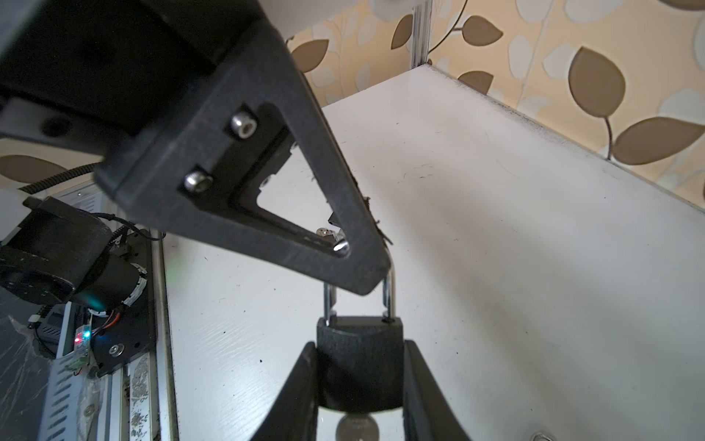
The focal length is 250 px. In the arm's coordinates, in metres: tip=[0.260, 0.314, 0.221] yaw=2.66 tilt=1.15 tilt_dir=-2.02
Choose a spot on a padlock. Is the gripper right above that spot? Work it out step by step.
Padlock: at (361, 343)
Where the gripper would land: (358, 355)
Error right in the picture ≈ 0.002 m
Error up in the picture ≈ 0.001 m
Picture right, in the arm's axes = (cos(yaw), sin(yaw)) = (cos(2.66), sin(2.66)) = (-0.886, 0.463)
Picture up, in the arm's axes = (-sin(yaw), cos(yaw)) = (-0.463, -0.886)
Move = error right · picture right + error up · picture up = 0.002 · (-0.886, 0.463) + 0.001 · (-0.463, -0.886) = (-0.002, 0.000) m
New position = tip + move = (0.260, 0.314) + (-0.002, 0.000) = (0.258, 0.314) m
Distance to move = √((-0.002)² + 0.000²) = 0.002 m
Lined up (within 0.02 m)? 0.002 < 0.02, so yes
